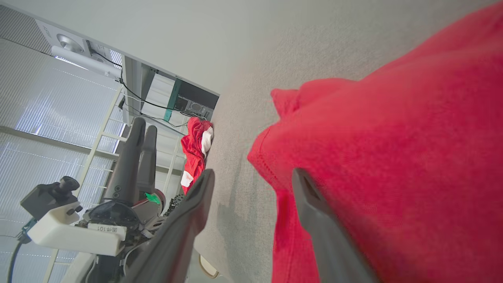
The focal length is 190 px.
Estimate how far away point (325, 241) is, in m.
0.07
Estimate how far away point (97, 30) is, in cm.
77.7
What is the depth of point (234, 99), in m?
0.43
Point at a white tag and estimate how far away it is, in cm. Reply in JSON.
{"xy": [119, 230], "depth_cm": 15.5}
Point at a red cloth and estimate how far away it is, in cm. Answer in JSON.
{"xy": [198, 126], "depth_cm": 47.2}
